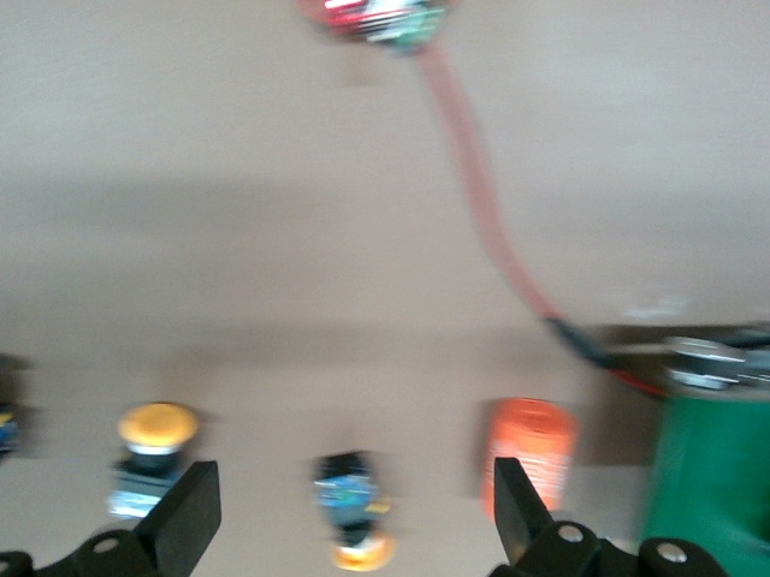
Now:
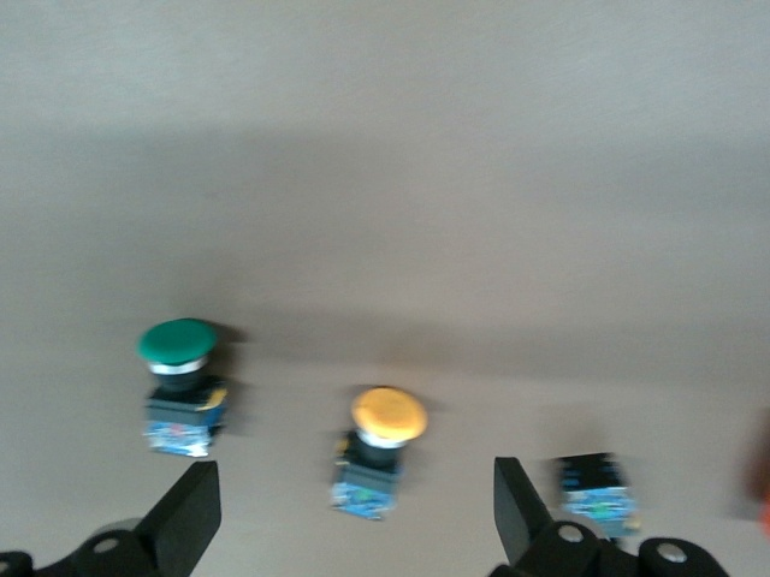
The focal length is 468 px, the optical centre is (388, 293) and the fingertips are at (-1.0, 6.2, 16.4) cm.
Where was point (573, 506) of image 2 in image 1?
[325, 496]
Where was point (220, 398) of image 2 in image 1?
[4, 422]
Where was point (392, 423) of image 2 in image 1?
[157, 432]
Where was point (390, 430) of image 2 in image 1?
[153, 438]
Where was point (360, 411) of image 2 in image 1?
[129, 424]
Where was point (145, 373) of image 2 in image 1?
out of view
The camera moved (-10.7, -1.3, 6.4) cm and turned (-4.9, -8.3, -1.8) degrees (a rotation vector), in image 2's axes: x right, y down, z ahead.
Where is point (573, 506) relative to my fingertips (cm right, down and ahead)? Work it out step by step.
In image 1: (325, 496)
Lens distortion: small
With the camera's turn undone = (325, 496) rotated by (4.9, 8.3, 1.8) degrees = (389, 447)
Disparity in x = 389 - 573 = -184 px
Pixels from centre = 389 - 388 = 1 px
Depth = (focal length * move right - pixels from centre * move ahead) / disparity = (468 * (-10.7) - 1 * 6.4) / (-184) = (-5007.6 - 6.4) / (-184) = -5014 / (-184) = 27.2 cm
Right of the camera ≈ 10.9 cm
Down from the camera ≈ 12.6 cm
Offset = (right, down, depth) - fingertips = (10.9, 12.6, 27.2) - (-1.0, 6.2, 16.4) = (11.9, 6.4, 10.8) cm
Between the fingers? no
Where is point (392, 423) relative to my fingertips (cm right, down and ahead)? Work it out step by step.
In image 1: (157, 432)
Lens distortion: small
With the camera's turn undone = (157, 432) rotated by (4.9, 8.3, 1.8) degrees = (237, 377)
Disparity in x = 237 - 392 = -155 px
Pixels from centre = 237 - 388 = -151 px
Depth = (focal length * move right - pixels from centre * move ahead) / disparity = (468 * (-10.7) - (-151) * 6.4) / (-155) = (-5007.6 - (-966.4)) / (-155) = -4041.2 / (-155) = 26.1 cm
Right of the camera = (x - centre x) * depth / focal length = (392 - 388) * 26.1 / 468 = 0.2 cm
Down from the camera = (y - centre y) * depth / focal length = (423 - 293) * 26.1 / 468 = 7.2 cm
Offset = (right, down, depth) - fingertips = (0.2, 7.2, 26.1) - (-1.0, 6.2, 16.4) = (1.2, 1.0, 9.7) cm
Between the fingers? no
